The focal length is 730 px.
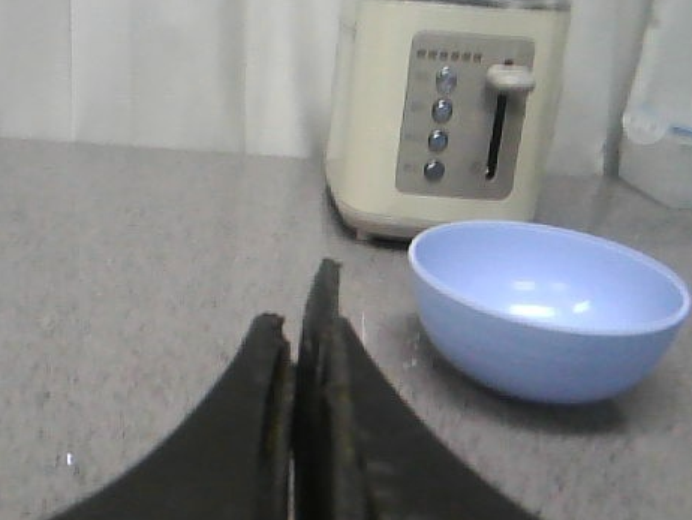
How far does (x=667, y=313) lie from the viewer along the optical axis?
36.2 centimetres

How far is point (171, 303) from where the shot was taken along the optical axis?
427 millimetres

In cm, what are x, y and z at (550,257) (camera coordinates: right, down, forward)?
(11.7, -0.2, 43.1)

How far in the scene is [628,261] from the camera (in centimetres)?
40.5

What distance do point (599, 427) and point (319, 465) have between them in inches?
11.53

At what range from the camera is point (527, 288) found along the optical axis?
43.2 centimetres

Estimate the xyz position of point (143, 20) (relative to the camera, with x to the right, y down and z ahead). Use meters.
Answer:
(-0.202, -0.239, 0.711)

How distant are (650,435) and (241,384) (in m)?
0.303

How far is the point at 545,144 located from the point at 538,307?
0.152 metres

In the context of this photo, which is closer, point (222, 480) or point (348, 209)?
point (222, 480)

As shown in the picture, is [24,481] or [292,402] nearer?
[292,402]

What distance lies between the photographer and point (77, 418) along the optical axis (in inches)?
12.45

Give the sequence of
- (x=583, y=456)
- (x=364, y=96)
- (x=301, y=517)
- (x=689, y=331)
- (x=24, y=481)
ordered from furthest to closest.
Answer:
(x=364, y=96)
(x=689, y=331)
(x=583, y=456)
(x=24, y=481)
(x=301, y=517)

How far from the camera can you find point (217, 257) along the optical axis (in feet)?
1.637

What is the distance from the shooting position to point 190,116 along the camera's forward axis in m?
0.753

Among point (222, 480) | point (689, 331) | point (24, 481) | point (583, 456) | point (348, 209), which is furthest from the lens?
point (348, 209)

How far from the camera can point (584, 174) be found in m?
0.803

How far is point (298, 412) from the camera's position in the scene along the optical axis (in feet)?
0.368

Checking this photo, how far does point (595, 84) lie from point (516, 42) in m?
0.320

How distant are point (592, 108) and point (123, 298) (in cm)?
55.2

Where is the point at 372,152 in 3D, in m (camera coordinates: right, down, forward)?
(0.018, -0.076, 0.512)

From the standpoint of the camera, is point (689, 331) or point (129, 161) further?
point (129, 161)

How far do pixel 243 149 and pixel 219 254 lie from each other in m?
0.291
